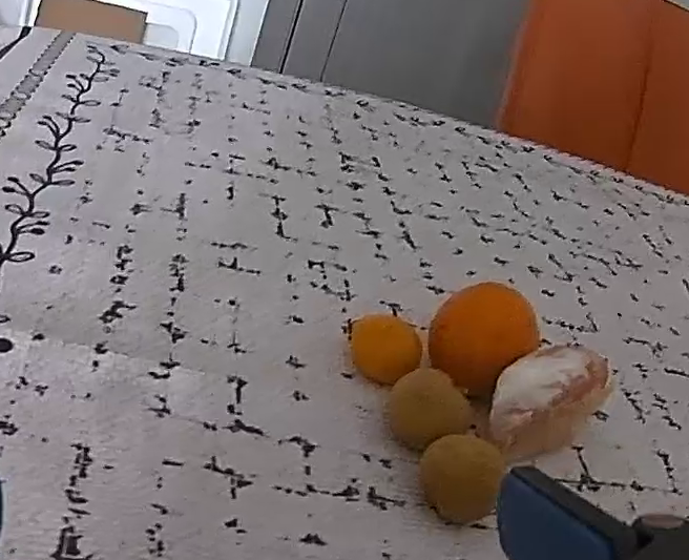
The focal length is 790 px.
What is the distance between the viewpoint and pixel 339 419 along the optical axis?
254mm

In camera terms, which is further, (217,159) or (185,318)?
(217,159)

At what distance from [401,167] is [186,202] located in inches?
6.49

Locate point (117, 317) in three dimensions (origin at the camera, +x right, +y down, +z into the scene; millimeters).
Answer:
(-76, 13, 256)

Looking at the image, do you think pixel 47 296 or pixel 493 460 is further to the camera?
pixel 47 296

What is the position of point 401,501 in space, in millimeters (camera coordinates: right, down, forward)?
(18, 67, 231)

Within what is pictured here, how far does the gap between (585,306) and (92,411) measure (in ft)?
0.837

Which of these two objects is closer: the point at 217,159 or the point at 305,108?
the point at 217,159

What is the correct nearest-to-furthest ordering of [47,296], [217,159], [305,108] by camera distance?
[47,296] < [217,159] < [305,108]

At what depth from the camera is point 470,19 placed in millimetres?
1755

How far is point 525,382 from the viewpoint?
25.7 centimetres

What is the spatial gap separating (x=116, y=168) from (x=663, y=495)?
0.908 ft

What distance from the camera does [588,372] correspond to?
269 millimetres

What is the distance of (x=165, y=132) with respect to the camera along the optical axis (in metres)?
0.403

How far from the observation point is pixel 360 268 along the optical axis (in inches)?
13.20

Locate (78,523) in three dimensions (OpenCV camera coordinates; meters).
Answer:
(-0.065, 0.061, 0.180)

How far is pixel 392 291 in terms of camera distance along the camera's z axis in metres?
0.327

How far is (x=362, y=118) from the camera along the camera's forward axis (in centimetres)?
52.9

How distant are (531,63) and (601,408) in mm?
543

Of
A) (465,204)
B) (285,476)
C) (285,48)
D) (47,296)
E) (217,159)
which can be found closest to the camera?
(285,476)

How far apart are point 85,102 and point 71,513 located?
0.283m

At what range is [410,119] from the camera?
1.846ft

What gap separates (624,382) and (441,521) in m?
0.148
